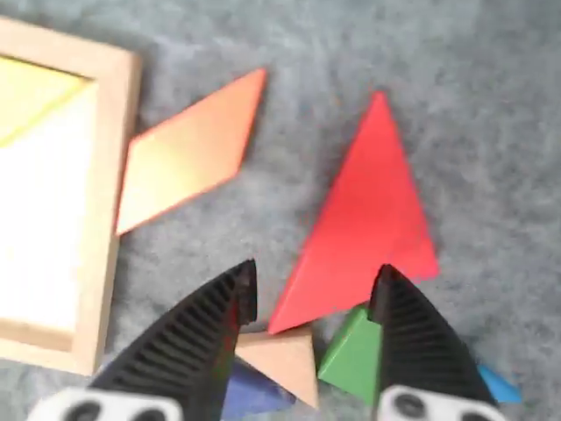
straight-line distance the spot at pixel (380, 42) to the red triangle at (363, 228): 62 mm
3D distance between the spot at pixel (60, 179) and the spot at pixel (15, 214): 24 mm
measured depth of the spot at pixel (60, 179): 137 mm
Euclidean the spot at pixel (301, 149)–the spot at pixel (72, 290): 103 mm
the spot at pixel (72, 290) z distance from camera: 152 mm
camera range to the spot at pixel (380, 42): 127 mm
